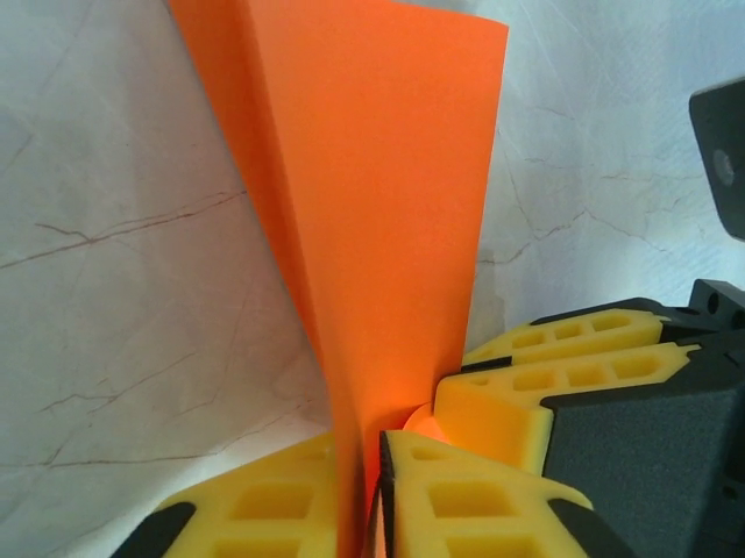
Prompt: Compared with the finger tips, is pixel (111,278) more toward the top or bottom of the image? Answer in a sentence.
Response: Pixel (111,278) is closer to the top edge than the finger tips.

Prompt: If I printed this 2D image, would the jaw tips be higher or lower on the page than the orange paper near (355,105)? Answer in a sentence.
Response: The jaw tips are lower in the 2D image.

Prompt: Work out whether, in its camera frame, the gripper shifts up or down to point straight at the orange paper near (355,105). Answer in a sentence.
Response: In image space, the end effector points at the orange paper near (355,105) after moving up.

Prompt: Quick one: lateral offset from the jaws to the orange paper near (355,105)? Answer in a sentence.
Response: Centering the tool tip on the orange paper near (355,105) calls for a sideways translation of 0.003 m to the left.

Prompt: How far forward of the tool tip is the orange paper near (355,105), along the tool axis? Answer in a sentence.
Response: Measured along the approach axis, the fingertips are short of the orange paper near (355,105) by 0.042 m.

